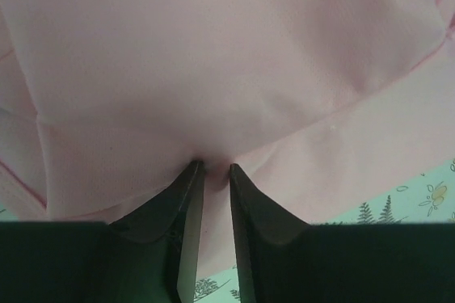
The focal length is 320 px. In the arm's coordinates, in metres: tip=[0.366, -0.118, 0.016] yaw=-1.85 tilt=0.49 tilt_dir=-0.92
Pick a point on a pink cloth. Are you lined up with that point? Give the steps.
Pink cloth: pixel (309, 59)
Spot straight below the gripper: (211, 164)
Gap right in the image ≈ 0.048 m
Gap up in the image ≈ 0.048 m
Image right, in the arm's axes = (cos(yaw), sin(yaw)) = (cos(-1.85), sin(-1.85)) = (-0.276, -0.961)
Image up, in the arm's axes = (-sin(yaw), cos(yaw)) = (0.961, -0.276)
Move = gap right * image right + gap up * image up = 0.048 * (-0.276, -0.961) + 0.048 * (0.961, -0.276) = (0.033, -0.059) m
Target = tip + move = (0.366, -0.118) + (0.033, -0.059) = (0.399, -0.177) m
Distance to move = sqrt(0.033^2 + (-0.059)^2) = 0.068 m
Lined up (within 0.02 m)? 0.068 >= 0.02, so no
